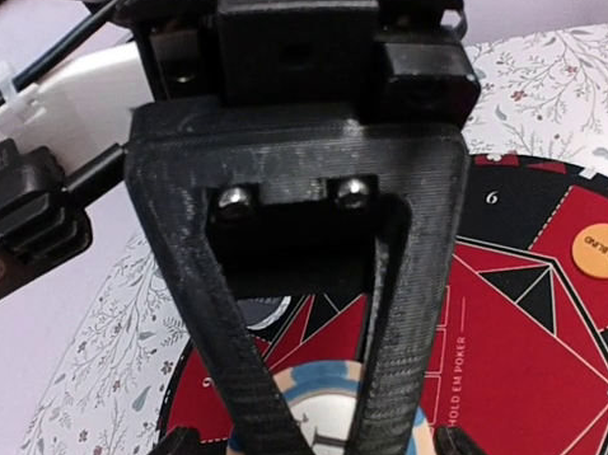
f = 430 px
Is the surface at (127,381) at less than 20 cm from the camera? Answer yes or no. -> No
Is the surface at (377,203) at less than 4 cm from the camera? Answer yes or no. -> No
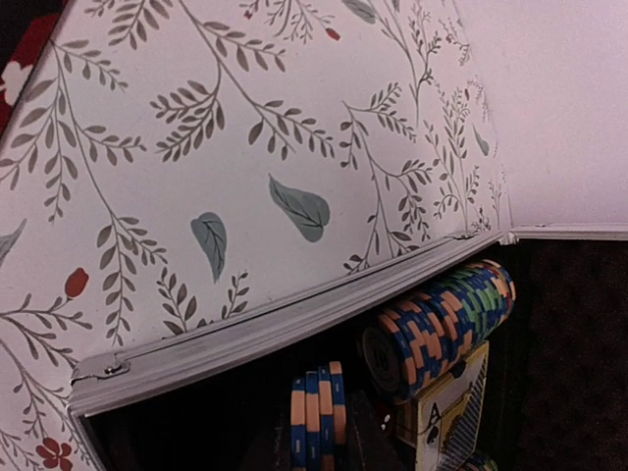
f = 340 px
Is the surface at (549,178) at less than 31 cm from the camera? Answer yes or no. -> Yes
Is the surface at (401,336) at less than 8 cm from the camera? Answer yes or no. -> No
